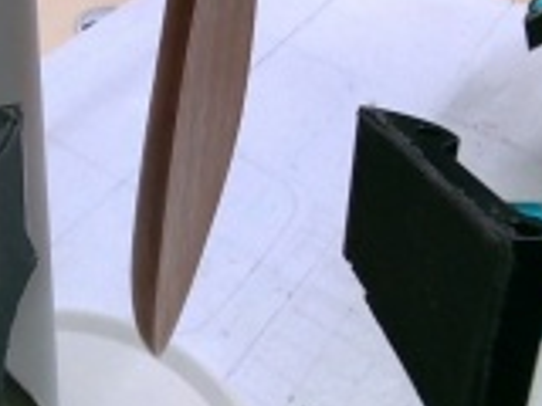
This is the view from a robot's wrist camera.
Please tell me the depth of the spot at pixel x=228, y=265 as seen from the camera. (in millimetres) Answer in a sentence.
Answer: The range from the camera to the spot at pixel x=228, y=265 is 434 millimetres.
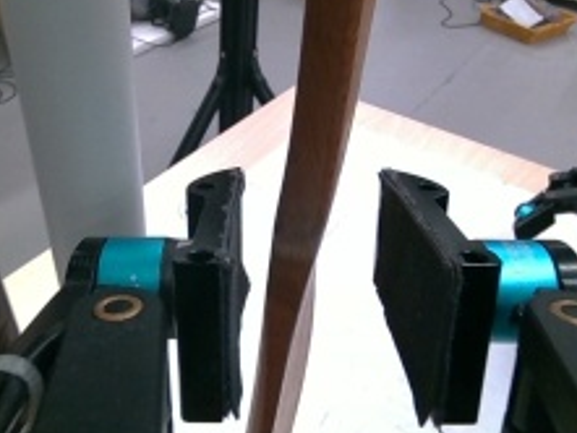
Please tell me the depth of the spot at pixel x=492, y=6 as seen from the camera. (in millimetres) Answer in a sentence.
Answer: The range from the camera to the spot at pixel x=492, y=6 is 2914 millimetres.
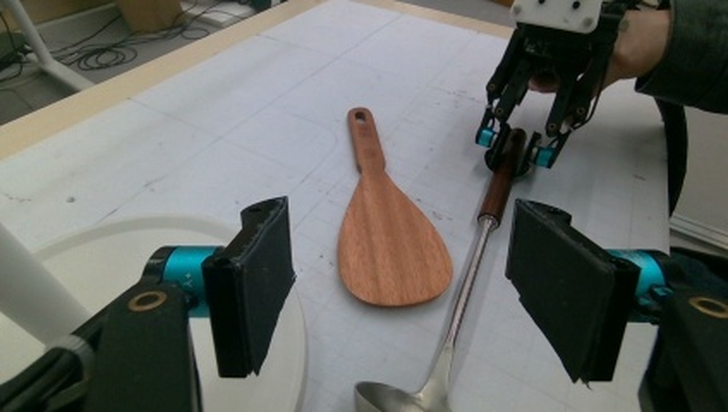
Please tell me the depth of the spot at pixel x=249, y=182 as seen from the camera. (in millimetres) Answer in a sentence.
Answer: The range from the camera to the spot at pixel x=249, y=182 is 307 millimetres.
